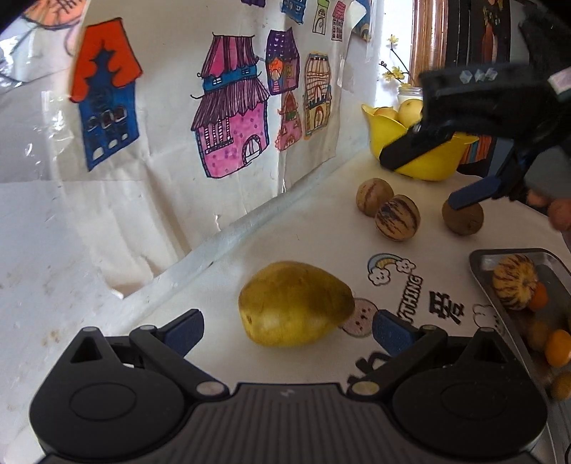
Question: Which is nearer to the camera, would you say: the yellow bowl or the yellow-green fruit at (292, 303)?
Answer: the yellow-green fruit

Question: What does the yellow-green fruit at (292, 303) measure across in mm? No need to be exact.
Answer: ~68 millimeters

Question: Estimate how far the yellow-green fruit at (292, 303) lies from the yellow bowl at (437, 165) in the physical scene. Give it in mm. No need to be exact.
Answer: ~364 millimeters

